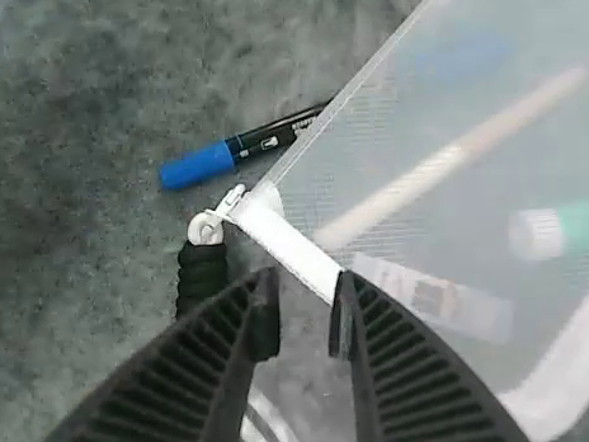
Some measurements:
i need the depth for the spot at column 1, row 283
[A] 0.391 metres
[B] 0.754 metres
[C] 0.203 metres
C
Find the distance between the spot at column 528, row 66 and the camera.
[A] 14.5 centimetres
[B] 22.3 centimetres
B
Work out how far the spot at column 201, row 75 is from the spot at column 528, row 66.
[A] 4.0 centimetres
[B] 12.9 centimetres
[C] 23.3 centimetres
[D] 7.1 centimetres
B
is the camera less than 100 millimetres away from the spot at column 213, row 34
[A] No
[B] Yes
A
